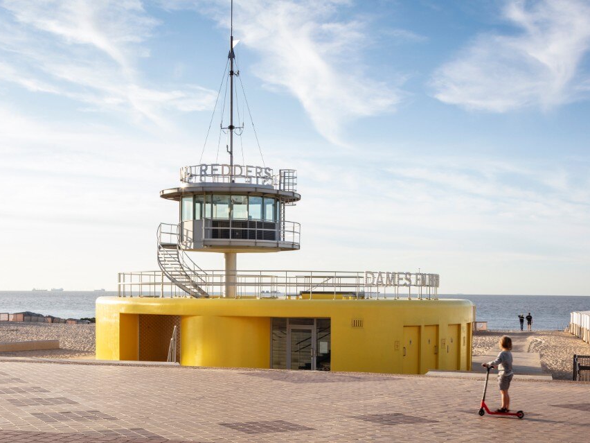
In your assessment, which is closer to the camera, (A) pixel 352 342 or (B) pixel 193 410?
(B) pixel 193 410

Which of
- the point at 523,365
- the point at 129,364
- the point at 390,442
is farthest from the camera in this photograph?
the point at 523,365

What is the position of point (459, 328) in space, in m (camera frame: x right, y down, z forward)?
(6.20, 4.02, 26.29)

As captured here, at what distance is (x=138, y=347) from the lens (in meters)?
26.1

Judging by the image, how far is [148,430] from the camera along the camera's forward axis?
1019 centimetres

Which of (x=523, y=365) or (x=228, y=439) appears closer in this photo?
(x=228, y=439)

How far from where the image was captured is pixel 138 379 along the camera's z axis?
1587cm

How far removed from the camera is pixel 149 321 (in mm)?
26712

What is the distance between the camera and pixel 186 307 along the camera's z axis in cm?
2356

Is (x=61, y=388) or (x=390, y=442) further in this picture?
(x=61, y=388)

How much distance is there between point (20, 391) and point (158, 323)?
1322 cm

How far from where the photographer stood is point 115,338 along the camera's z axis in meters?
25.5

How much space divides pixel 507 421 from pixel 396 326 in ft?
38.3

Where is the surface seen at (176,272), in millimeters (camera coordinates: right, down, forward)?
(-4406, 1914, 25998)

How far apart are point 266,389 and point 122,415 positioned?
3866mm

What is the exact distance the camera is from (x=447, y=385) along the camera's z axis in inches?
604

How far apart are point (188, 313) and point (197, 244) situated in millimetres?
3507

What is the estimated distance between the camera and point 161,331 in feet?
88.5

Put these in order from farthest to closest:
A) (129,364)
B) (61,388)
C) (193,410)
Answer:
(129,364) > (61,388) > (193,410)

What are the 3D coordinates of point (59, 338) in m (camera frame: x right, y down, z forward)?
(-15.12, 7.51, 44.66)

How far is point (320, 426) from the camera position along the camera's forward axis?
10619mm

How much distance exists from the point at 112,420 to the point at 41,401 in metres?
2.40

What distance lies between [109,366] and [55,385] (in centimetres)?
390
